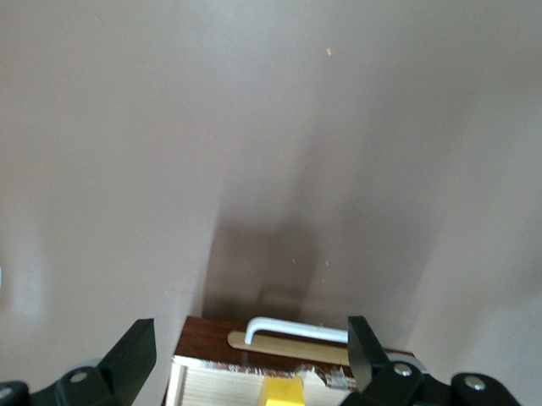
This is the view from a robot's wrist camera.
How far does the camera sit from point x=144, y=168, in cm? 46.7 cm
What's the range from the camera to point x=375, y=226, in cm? 51.1 cm
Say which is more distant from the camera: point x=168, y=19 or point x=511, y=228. Point x=511, y=228
